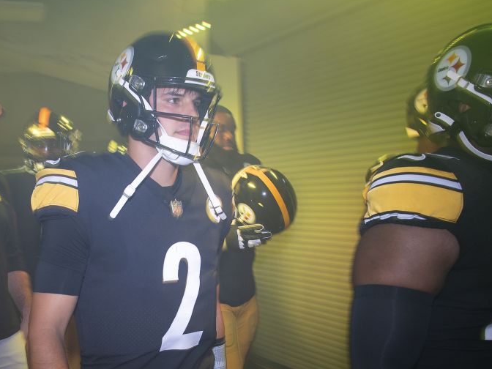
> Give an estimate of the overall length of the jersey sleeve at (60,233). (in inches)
9.2 in or so.
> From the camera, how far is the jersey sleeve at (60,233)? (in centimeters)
It's about 128.9 cm away.
